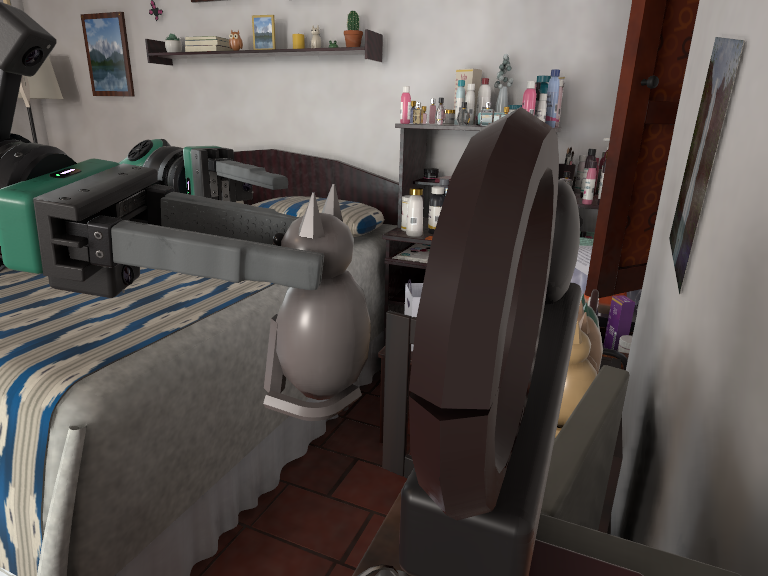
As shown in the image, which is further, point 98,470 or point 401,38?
point 401,38

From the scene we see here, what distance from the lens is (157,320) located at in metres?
1.358

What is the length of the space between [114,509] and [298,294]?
3.633 ft

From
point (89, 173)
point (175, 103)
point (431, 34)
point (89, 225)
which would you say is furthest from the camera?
point (175, 103)

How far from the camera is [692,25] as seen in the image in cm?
80.0

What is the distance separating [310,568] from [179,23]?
2.810m

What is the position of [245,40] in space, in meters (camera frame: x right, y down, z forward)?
(-0.734, -1.312, 2.692)

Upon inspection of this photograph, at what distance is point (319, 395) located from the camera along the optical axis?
0.290 m

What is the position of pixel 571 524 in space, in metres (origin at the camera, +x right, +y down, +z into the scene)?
(0.057, 0.071, 0.153)

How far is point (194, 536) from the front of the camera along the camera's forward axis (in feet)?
4.623

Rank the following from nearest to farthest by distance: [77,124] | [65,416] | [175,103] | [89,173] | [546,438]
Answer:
[546,438] < [89,173] < [65,416] < [175,103] < [77,124]

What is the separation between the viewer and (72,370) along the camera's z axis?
1.093 metres

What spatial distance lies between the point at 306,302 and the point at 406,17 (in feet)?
7.934

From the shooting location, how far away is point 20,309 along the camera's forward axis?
1.410m

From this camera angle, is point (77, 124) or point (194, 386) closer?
point (194, 386)

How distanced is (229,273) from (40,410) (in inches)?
40.56

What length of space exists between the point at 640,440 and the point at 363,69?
2.360m

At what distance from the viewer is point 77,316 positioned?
4.501 ft

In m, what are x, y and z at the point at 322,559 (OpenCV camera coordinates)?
(-0.180, 0.796, 1.488)

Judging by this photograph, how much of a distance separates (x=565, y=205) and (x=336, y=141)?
8.758 ft

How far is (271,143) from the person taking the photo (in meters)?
2.812

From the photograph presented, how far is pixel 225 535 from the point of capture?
1.563 meters

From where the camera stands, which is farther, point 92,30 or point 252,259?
point 92,30
